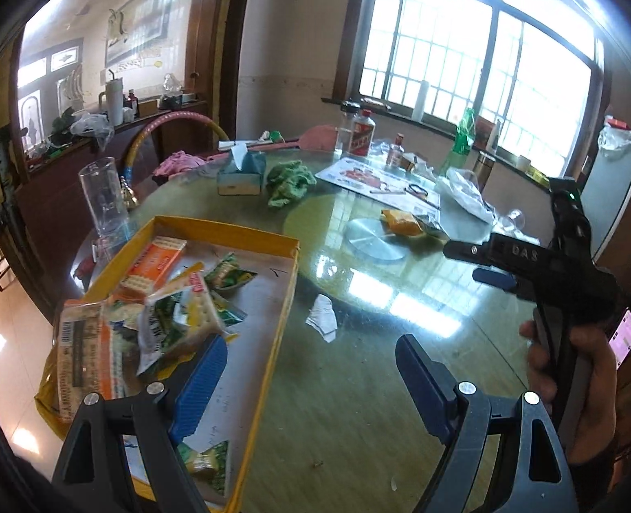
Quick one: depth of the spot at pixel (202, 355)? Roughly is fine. 4 inches
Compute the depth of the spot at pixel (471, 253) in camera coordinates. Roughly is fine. 7 inches
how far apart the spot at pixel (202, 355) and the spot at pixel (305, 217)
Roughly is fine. 15 inches
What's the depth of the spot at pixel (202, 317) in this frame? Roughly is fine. 8 inches
